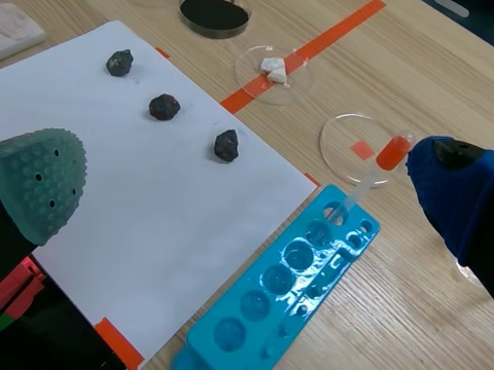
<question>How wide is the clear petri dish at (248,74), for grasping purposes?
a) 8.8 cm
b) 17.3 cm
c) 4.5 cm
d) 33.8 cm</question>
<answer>a</answer>
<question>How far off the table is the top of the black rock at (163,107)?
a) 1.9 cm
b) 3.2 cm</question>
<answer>a</answer>
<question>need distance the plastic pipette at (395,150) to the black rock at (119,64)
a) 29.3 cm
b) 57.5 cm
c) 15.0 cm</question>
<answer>a</answer>
